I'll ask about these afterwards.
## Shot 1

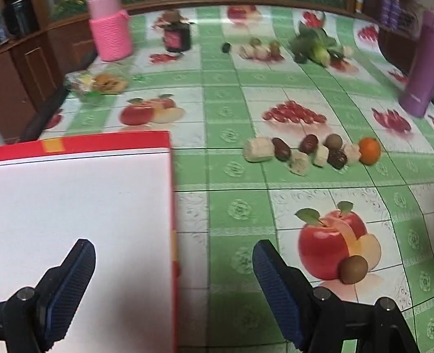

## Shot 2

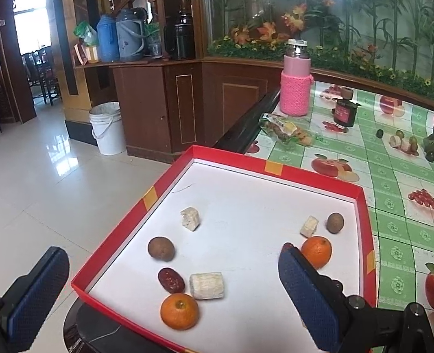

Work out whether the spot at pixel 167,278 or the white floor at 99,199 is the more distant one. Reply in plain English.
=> When the spot at pixel 167,278 and the white floor at 99,199 are compared by camera distance, the farther is the white floor at 99,199.
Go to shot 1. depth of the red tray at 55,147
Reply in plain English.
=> The depth of the red tray at 55,147 is 23.6 cm.
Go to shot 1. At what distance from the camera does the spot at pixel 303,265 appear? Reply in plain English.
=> The photo places the spot at pixel 303,265 at a depth of 19.0 cm.
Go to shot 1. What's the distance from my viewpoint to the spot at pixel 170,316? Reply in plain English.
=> The estimated depth of the spot at pixel 170,316 from the camera is 15.7 cm.
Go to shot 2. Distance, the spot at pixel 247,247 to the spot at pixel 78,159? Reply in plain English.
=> The real-world distance between the spot at pixel 247,247 and the spot at pixel 78,159 is approximately 196.0 cm.
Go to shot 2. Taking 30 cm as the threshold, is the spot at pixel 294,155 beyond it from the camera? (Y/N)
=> Y.
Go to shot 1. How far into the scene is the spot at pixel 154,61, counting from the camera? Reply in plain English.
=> The z-distance from the camera to the spot at pixel 154,61 is 43.9 cm.
